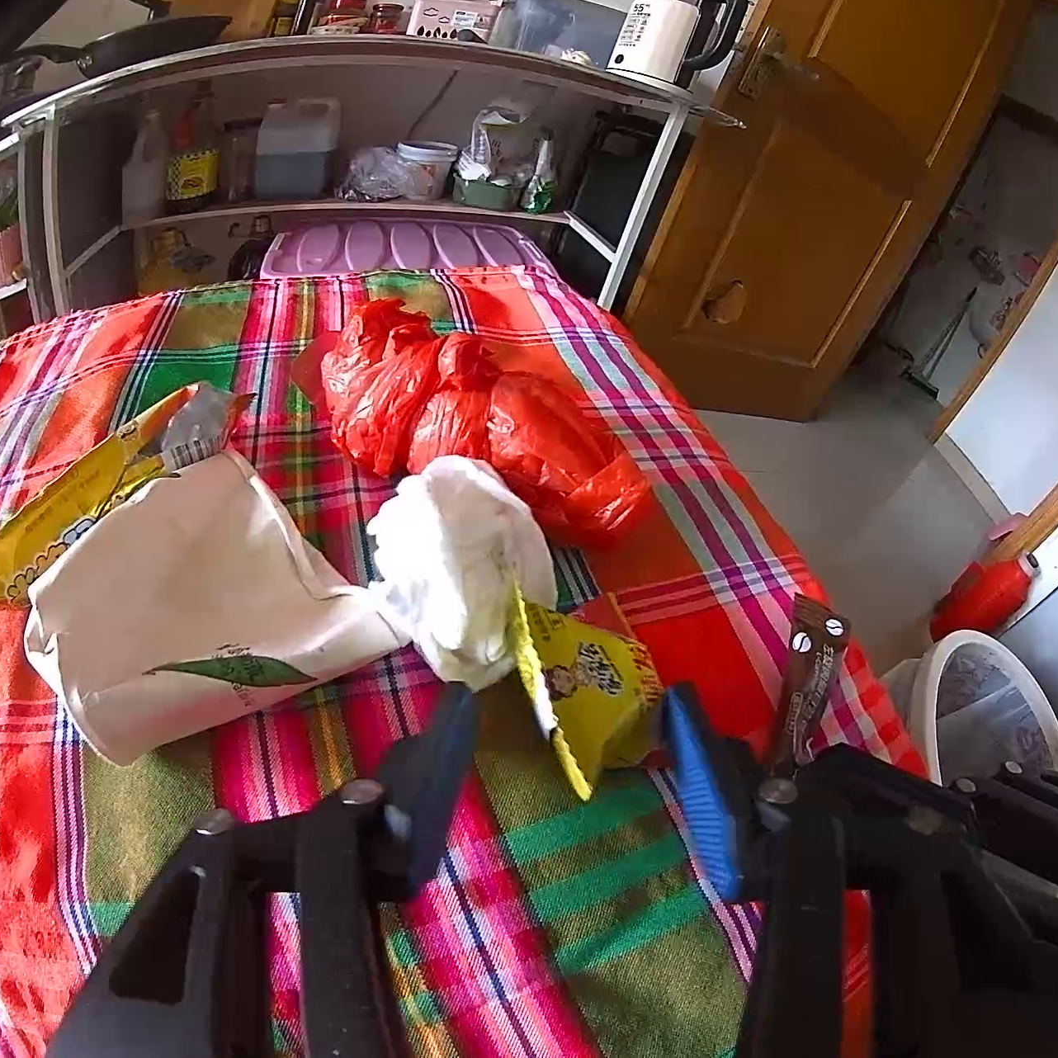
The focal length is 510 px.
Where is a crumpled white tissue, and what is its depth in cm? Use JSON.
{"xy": [467, 554], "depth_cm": 11.1}
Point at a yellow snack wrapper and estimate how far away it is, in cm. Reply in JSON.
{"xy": [591, 687], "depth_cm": 11.2}
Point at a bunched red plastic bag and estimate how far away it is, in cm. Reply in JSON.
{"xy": [479, 414], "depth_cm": 13.9}
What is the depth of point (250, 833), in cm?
6.3
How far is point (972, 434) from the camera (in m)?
1.840
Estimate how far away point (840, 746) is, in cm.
13.0
